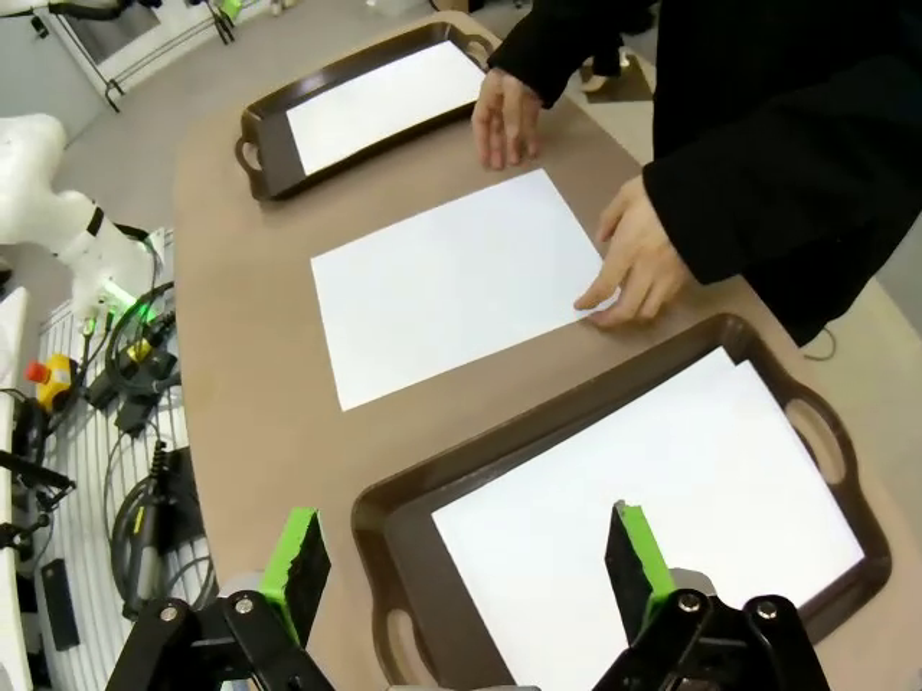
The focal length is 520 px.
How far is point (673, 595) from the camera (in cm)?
9.3
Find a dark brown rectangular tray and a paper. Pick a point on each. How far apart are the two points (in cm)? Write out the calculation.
Dark brown rectangular tray: at (408, 562), depth ≈ 40.6 cm
Paper: at (484, 272), depth ≈ 53.0 cm
Gap across the image ≈ 26.5 cm
Depth gap = 53.0 - 40.6 = 12.4 cm
Straight-line distance = √(gap across the image² + depth gap²) = √(26.5² + 12.4²) = 29.3 cm
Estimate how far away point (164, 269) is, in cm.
86.2
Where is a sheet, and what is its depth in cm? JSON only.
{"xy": [741, 511], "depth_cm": 36.7}
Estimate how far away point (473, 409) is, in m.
0.464
